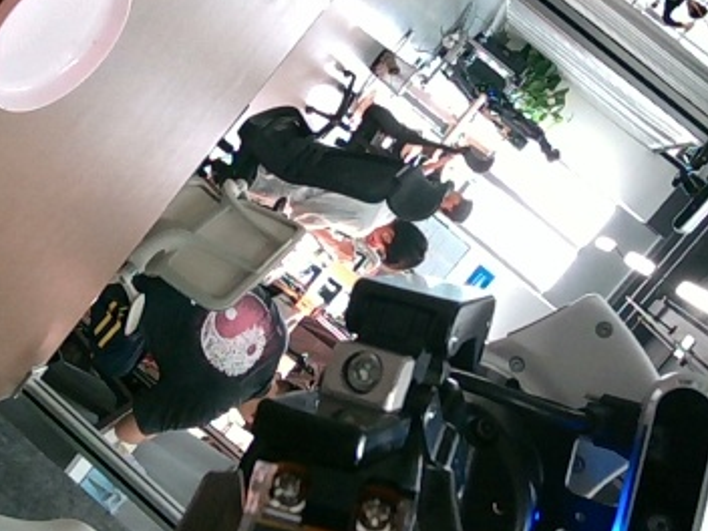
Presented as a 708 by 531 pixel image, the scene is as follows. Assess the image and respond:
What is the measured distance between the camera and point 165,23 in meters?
0.987

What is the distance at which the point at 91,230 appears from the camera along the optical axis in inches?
50.57

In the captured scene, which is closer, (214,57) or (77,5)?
(77,5)

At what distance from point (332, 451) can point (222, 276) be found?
2.331 m

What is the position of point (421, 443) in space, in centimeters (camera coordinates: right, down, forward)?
(1.6, 4.1, 18.5)

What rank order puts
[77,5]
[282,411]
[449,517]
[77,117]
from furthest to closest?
[77,117], [77,5], [282,411], [449,517]

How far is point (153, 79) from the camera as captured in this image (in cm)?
107.5

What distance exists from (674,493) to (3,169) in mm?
869

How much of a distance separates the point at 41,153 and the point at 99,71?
126mm

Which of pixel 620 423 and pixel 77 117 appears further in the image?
pixel 77 117

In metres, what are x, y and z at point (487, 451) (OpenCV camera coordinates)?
(0.044, 0.060, 0.256)

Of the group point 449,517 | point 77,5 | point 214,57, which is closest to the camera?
point 449,517

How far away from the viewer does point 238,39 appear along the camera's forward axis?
4.006 feet

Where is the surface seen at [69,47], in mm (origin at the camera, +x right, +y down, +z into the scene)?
(-307, -236, 834)

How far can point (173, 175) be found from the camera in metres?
1.441

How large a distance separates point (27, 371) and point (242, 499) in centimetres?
151.5

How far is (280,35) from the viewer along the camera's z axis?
137.2cm

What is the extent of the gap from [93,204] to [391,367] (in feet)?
3.658

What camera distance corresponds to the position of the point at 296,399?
18.5cm

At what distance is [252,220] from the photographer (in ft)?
8.448

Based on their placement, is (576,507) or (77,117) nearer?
(576,507)

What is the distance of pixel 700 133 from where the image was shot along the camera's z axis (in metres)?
1.317

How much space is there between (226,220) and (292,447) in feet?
7.996
